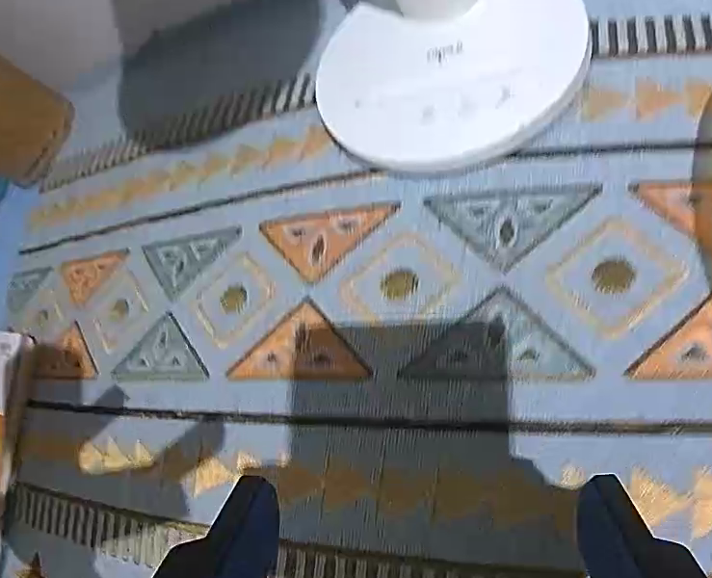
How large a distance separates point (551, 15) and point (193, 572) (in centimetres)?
30.1

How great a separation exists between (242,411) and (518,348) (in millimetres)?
145

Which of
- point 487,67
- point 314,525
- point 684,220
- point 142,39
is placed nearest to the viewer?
point 684,220

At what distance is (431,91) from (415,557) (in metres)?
0.226

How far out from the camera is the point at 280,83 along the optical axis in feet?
1.249

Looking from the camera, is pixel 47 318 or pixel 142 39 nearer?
pixel 47 318

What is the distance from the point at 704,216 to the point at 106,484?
358mm

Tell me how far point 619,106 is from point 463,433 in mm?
175

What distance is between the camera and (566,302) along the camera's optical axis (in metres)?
0.243

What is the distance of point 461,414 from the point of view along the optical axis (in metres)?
0.247

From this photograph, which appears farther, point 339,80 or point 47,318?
point 47,318

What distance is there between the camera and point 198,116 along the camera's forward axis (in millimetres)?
410

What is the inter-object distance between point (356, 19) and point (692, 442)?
11.82 inches

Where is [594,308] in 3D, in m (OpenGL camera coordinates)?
(0.100, -0.008, -0.236)

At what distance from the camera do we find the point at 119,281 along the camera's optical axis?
1.267ft

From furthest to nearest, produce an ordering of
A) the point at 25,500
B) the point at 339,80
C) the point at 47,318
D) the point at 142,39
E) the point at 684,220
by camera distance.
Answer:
1. the point at 142,39
2. the point at 47,318
3. the point at 25,500
4. the point at 339,80
5. the point at 684,220

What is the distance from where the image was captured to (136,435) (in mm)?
331

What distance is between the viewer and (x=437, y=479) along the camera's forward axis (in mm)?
241

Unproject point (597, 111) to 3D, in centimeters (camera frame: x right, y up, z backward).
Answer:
(11.7, 9.0, -26.8)

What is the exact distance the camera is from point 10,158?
477mm

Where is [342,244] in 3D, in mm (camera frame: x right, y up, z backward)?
(-7, 23, -309)

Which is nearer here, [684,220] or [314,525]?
[684,220]

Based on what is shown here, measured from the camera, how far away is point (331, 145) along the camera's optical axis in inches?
13.28
